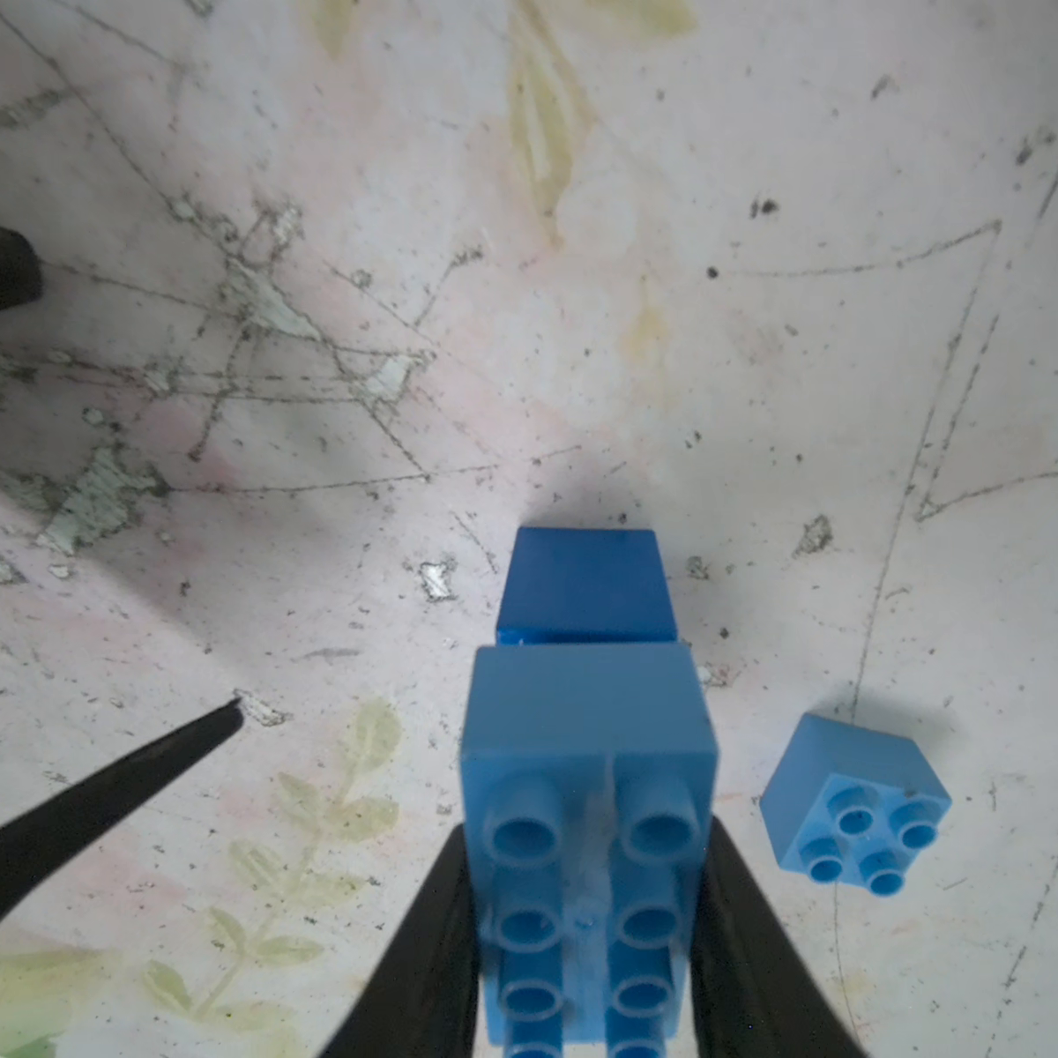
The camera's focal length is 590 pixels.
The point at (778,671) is 0.0 centimetres above the table.
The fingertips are 5.7 centimetres off the table.
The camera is 12.3 centimetres above the table.
